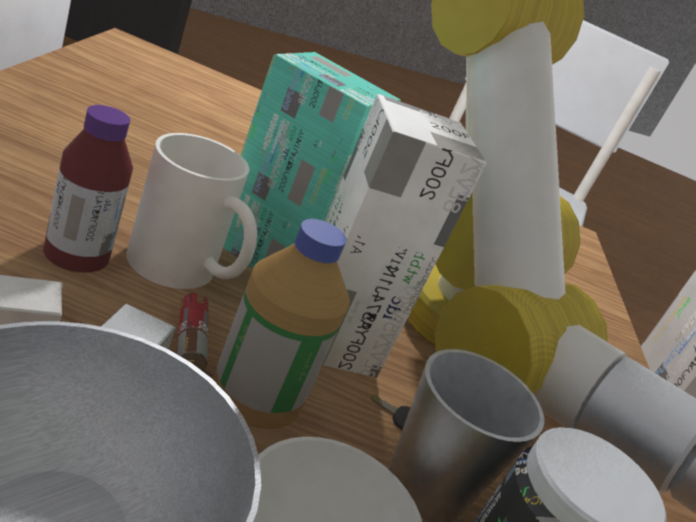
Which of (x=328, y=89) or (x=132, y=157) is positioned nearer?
(x=328, y=89)

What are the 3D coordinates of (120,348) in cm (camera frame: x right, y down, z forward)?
(-13.1, 5.0, 41.9)

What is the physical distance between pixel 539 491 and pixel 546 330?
0.502 ft

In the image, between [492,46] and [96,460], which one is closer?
[96,460]

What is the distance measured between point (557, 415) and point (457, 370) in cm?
9.3

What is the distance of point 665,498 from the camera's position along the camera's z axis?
592mm

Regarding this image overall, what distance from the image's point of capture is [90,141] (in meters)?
0.51

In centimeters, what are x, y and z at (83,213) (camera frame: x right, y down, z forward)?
(-19.3, -3.4, 52.9)

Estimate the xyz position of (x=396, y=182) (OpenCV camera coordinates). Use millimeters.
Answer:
(33, -53, 492)

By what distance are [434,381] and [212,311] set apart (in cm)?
19.3

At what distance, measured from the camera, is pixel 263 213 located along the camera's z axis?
0.63m

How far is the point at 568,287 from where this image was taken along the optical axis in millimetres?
579

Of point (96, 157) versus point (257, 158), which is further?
point (257, 158)

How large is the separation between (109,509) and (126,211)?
0.33m

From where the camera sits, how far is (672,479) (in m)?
0.48

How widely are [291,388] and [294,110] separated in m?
0.23

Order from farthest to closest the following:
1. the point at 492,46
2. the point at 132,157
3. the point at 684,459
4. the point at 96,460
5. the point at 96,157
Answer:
the point at 132,157, the point at 492,46, the point at 96,157, the point at 684,459, the point at 96,460

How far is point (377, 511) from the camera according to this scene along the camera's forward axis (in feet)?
1.47

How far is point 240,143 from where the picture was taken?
87.7 centimetres

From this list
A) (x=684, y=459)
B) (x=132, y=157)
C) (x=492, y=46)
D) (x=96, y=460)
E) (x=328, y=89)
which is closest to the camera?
(x=96, y=460)

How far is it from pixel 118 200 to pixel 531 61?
0.35 m

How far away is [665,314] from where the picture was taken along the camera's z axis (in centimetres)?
114.8

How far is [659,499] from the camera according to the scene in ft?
1.34
